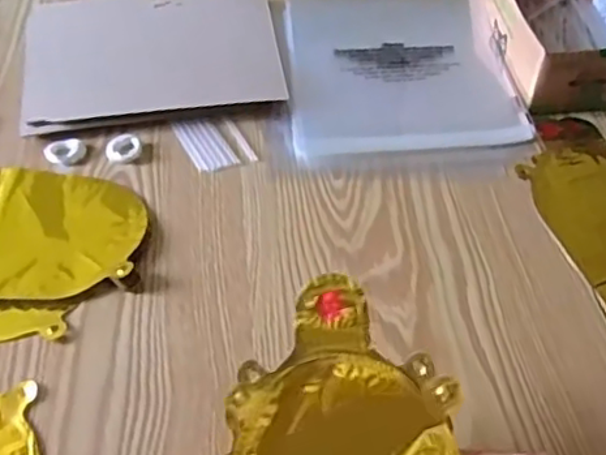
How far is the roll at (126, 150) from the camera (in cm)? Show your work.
Edge pixels: (105, 149), (143, 149)
Actual span ~ 3.1 cm
Span in pixels = 143 - 105 = 38 px
Focal length ~ 730 px
Depth = focal length * actual span / span in pixels = 730 * 3.1 / 38 = 59.6 cm
